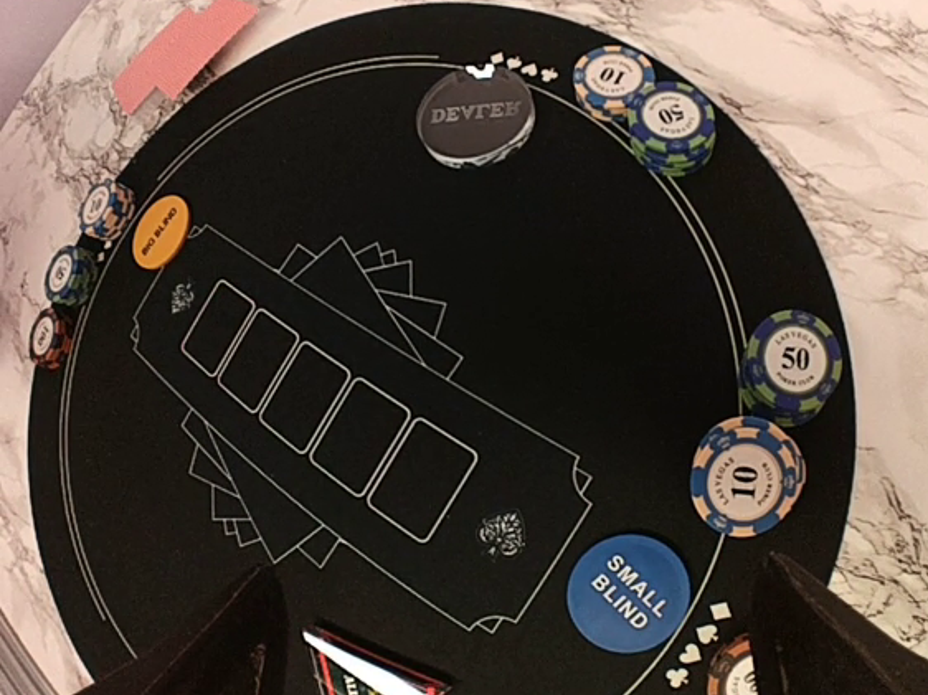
(1) After a horizontal flip of this photo, the orange button at <162, 228> would be on which side of the gripper: left or right?
Solution: Right.
(2) If the robot turned its wrist camera as little as possible so that the orange button at <162, 228> just slipped out of view, would it turn left or right?
Solution: Right.
(3) If the camera pans steadily, which direction, left or right, makes the blue button at <629, 583> drop out of view soonest?
Solution: Left.
(4) Looking from the bottom of the picture upward, is the orange button at <162, 228> seen later than the blue button at <629, 583>?
Solution: Yes.
